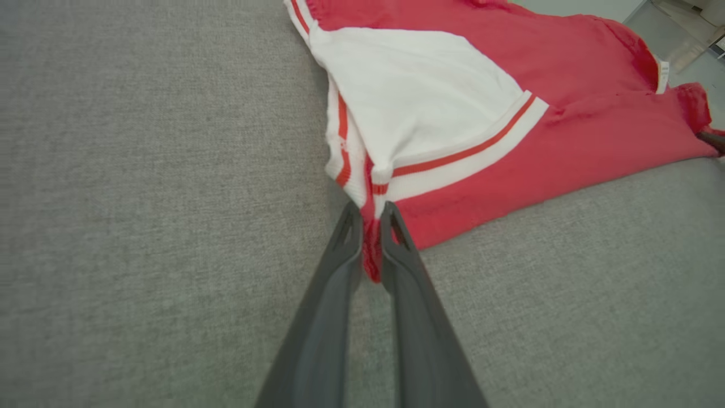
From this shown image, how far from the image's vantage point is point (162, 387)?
0.083 meters

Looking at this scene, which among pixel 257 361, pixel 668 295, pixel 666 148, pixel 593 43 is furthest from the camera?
pixel 593 43

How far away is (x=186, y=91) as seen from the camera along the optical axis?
0.139 meters

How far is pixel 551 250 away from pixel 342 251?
0.124 meters

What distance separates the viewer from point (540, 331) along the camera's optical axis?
0.404ft

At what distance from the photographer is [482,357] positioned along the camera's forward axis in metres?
0.112

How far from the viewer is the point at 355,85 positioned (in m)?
0.142

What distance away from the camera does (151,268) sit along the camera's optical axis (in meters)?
0.097

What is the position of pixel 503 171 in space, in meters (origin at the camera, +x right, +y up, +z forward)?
(0.080, 0.013, 0.157)

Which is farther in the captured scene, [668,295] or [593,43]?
[593,43]

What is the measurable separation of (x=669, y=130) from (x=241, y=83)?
1.152 ft

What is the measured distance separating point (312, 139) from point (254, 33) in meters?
0.094

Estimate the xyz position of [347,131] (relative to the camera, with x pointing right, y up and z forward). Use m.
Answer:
(-0.007, 0.029, 0.128)

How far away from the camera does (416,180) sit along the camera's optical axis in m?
0.136

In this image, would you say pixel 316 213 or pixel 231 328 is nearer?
pixel 231 328

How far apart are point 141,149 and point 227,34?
96 mm

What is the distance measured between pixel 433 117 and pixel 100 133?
15.7 centimetres

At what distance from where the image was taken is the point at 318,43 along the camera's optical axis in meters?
0.163

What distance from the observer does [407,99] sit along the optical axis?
14.7 centimetres

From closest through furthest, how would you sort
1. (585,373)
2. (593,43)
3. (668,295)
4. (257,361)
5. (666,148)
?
(257,361) → (585,373) → (668,295) → (666,148) → (593,43)

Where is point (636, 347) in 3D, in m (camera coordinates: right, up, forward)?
(0.141, -0.079, 0.134)

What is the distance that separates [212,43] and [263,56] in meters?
0.030

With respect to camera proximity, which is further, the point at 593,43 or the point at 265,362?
the point at 593,43
